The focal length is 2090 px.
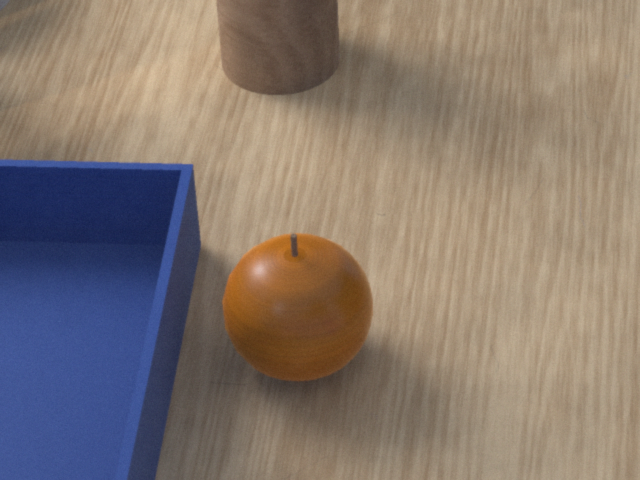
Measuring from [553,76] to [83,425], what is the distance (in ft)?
1.013

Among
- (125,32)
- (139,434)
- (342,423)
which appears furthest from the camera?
(125,32)

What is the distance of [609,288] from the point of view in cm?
89.0

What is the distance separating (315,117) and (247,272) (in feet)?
0.579

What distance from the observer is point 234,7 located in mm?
979

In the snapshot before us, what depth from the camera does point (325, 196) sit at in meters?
0.944

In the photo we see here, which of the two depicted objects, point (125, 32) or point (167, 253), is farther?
point (125, 32)

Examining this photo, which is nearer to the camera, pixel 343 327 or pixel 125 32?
pixel 343 327

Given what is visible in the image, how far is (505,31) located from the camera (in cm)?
103.7

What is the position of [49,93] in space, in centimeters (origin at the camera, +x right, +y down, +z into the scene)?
(-13.1, -7.1, 101.2)

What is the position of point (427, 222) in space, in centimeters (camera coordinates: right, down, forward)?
(4.8, -0.8, 92.8)

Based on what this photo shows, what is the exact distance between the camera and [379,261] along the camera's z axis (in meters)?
0.909

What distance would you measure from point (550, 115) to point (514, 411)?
19.6 cm

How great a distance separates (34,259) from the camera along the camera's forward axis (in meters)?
0.914

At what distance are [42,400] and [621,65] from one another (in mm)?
340

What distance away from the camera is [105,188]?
90.0 cm

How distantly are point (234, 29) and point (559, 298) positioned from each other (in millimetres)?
214

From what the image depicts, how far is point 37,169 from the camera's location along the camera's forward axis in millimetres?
896

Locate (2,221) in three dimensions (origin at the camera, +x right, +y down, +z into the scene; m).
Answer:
(-0.139, -0.008, 0.917)

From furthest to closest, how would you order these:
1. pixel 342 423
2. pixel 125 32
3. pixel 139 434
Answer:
1. pixel 125 32
2. pixel 342 423
3. pixel 139 434

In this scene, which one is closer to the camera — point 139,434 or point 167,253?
point 139,434

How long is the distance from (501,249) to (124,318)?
16.7 cm

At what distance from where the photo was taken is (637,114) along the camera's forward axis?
0.981 meters
